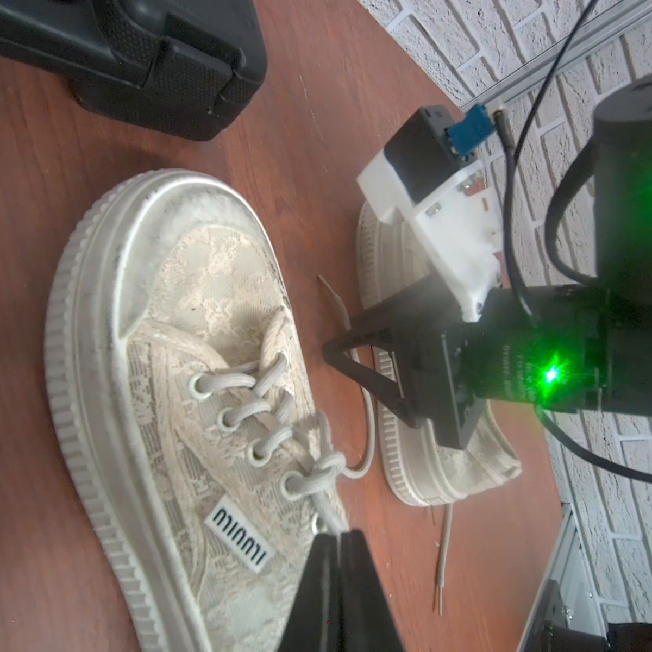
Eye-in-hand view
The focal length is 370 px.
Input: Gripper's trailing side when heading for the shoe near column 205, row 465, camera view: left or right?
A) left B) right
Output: B
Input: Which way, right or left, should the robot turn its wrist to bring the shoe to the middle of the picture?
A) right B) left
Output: B
